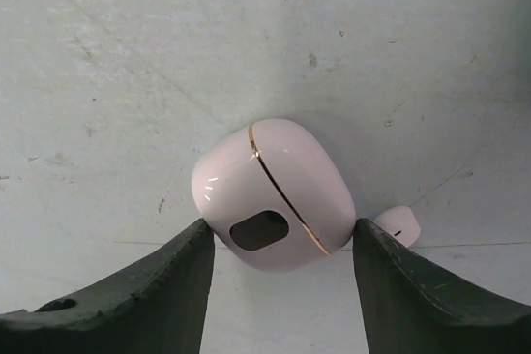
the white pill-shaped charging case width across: 4.4 cm
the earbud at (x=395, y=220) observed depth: 15.3 cm
